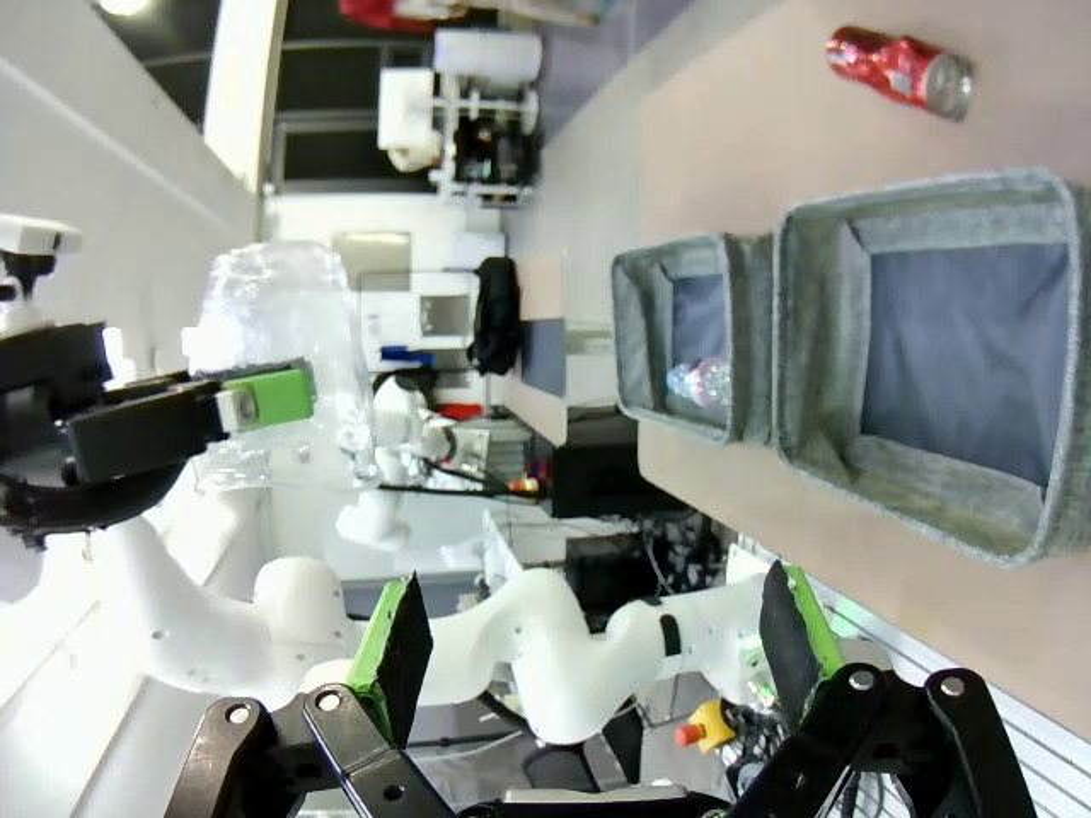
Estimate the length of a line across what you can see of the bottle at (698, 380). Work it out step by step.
Real span ≈ 5.0 cm
Endpoints: (698, 362), (698, 406)
Apparent span = 406 - 362 = 44 px
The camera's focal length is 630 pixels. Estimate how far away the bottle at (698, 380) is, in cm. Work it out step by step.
Depth = focal length · real span / apparent span = 630 · 5.0 / 44 = 71.6 cm
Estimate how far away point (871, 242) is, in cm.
45.8
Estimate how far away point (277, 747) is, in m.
0.09
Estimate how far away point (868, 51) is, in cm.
37.2
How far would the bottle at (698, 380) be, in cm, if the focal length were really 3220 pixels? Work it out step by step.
Depth = focal length · real span / apparent span = 3220 · 5.0 / 44 = 365.9 cm
